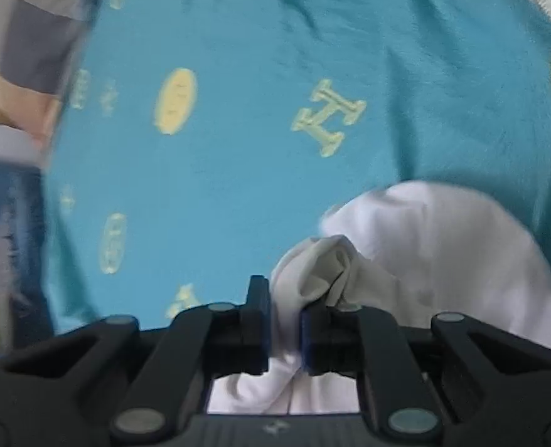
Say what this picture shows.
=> A black gripper holds a bunched white cloth above teal fabric decorated with yellow letters and shapes.
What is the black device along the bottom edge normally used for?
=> It is normally used for grasping and holding objects.
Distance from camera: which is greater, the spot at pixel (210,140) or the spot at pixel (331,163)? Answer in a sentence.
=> Ranking the spot at pixel (210,140) and the spot at pixel (331,163) by depth, the farther comes out as the spot at pixel (210,140).
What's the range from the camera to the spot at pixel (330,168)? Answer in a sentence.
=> Measured from the camera, the spot at pixel (330,168) is 11 inches away.
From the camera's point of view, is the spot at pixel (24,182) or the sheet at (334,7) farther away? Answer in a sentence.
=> Of the two, the sheet at (334,7) and the spot at pixel (24,182), the farther is the spot at pixel (24,182).
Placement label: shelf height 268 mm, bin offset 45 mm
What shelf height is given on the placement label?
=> The shelf height given is 268 mm.
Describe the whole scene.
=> A black gripper at the bottom is pinching a piece of white cloth, which is bunched up between its jaws. Beneath it is a teal fabric surface with pale yellow letters and shapes on it. Along the left edge there are blurry items, including something dark blue and something with grey and tan patches.
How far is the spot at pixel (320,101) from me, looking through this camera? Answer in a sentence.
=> Judging by eye, the spot at pixel (320,101) is 12 inches from the camera.
